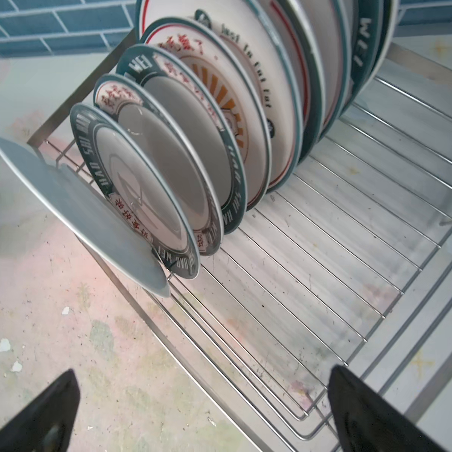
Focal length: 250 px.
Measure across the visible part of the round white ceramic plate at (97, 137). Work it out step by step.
Actual size ~ 16.8 cm
Edges: (71, 109), (199, 266)
Apparent size = sqrt((199 - 71)**2 + (266 - 109)**2) = 203 px
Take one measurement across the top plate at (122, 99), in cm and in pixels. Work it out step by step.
Actual size ~ 15.0 cm
Edges: (108, 74), (222, 236)
Apparent size = sqrt((222 - 108)**2 + (236 - 74)**2) = 198 px
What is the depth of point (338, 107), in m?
0.206
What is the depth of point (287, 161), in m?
0.205
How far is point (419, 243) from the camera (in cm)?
29.1
